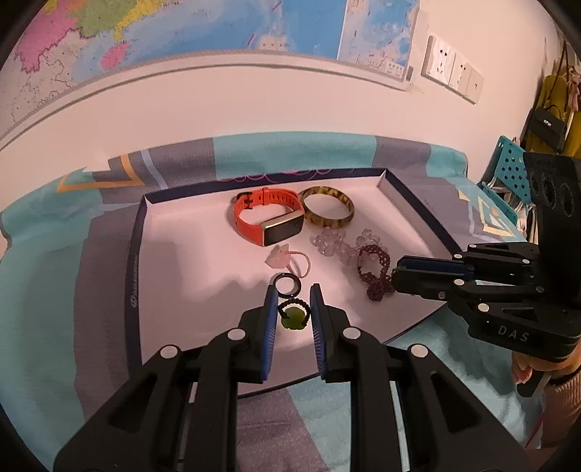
Prompt: Quick one: depth of pixel <397, 350>? [cm]
Response: 7.1

Prompt: Find the distance between pixel <248, 160> and the camera. [cm]
Response: 27.4

Prompt: Where in the image can you see a white tray?
Response: <180, 271>

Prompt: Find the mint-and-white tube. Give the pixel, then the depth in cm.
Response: Not in frame

Prompt: Give the depth of the green stone relative to the camera. [cm]
Response: 12.6

